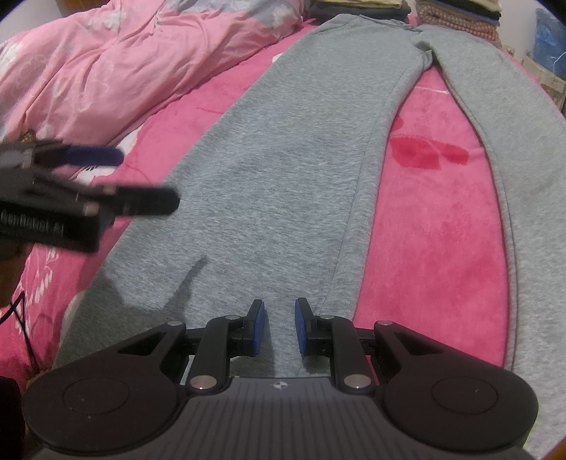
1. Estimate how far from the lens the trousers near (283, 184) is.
0.217 metres
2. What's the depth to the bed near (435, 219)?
0.174 metres
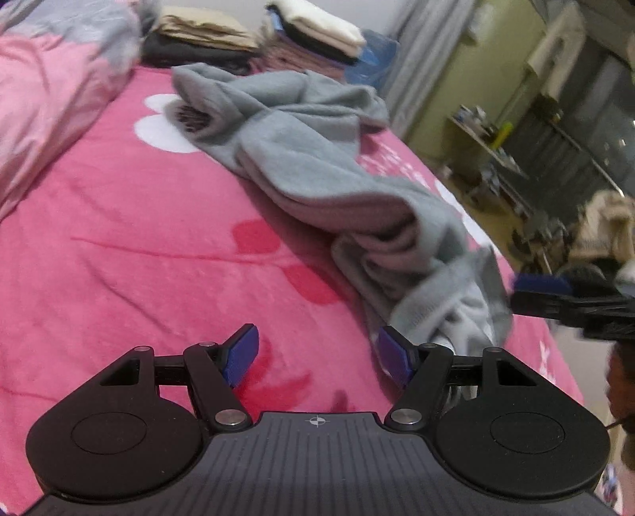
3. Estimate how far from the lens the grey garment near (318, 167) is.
0.259 metres
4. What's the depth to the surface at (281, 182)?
0.255 metres
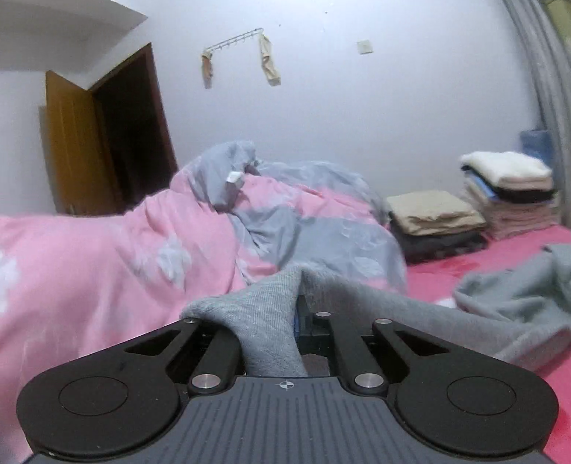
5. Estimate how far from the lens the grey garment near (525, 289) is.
0.303 metres
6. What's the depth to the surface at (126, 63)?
1.670 metres
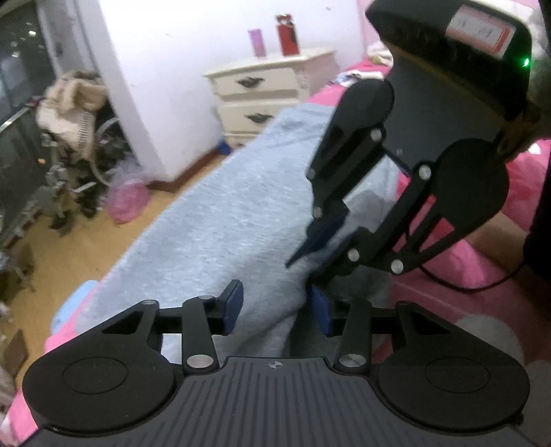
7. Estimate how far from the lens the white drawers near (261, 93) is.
1.039 metres
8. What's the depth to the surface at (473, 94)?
0.084 metres
